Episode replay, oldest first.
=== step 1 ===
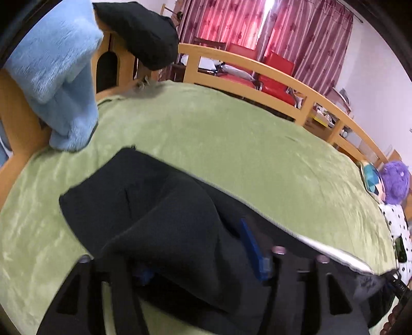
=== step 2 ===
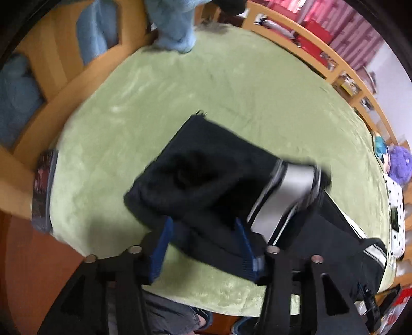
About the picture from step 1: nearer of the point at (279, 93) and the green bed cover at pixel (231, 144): the green bed cover at pixel (231, 144)
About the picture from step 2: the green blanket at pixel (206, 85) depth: 13.6 inches
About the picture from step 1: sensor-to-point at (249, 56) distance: 55.6 inches
